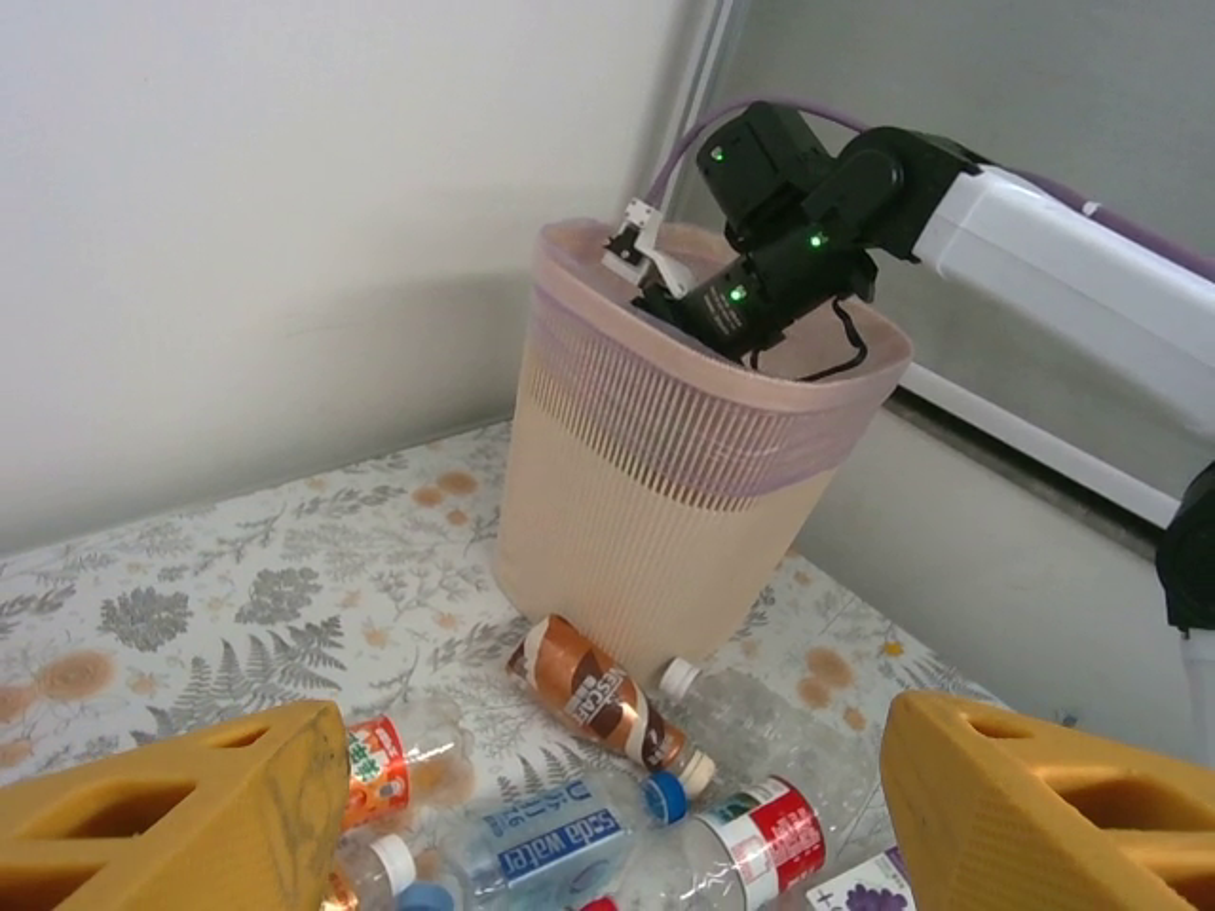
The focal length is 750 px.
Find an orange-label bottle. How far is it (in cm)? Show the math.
Position in the image: (373, 741)
Edges: (376, 718), (376, 817)
Span in the image = 817 - 718 = 99 px
Actual span ≈ 5.5 cm
Depth = focal length × actual span / span in the image = 750 × 5.5 / 99 = 41.7 cm
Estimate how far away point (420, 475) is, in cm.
76.0
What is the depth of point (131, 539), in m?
0.59
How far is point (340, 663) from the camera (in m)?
0.55
